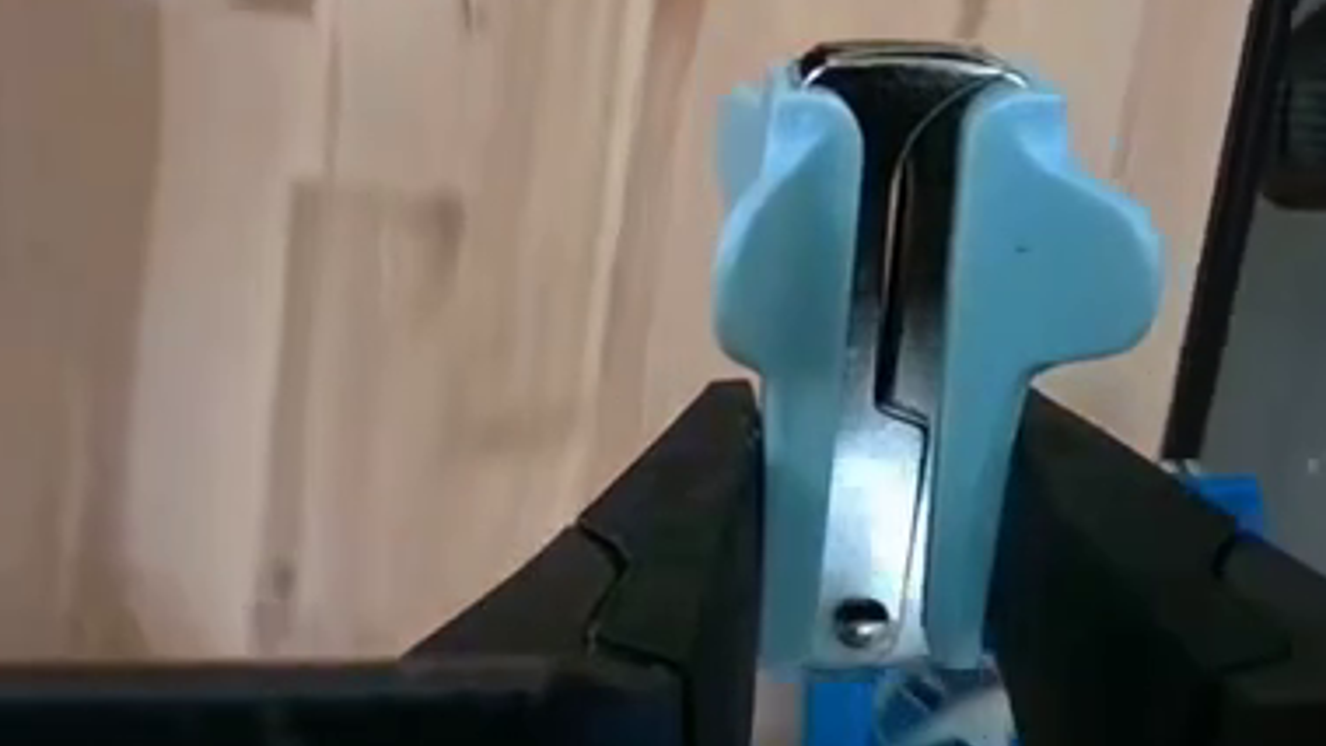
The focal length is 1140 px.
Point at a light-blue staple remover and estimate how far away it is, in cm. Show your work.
Location: (935, 267)
Opposite edges: (937, 47), (937, 660)
Size in the image = 660 - 47 = 613 px
True size ≈ 5.2 cm
Depth = focal length · true size / size in the image = 1140 · 5.2 / 613 = 9.7 cm
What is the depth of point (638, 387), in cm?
33.8
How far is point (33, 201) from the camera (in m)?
0.262
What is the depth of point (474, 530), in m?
0.323
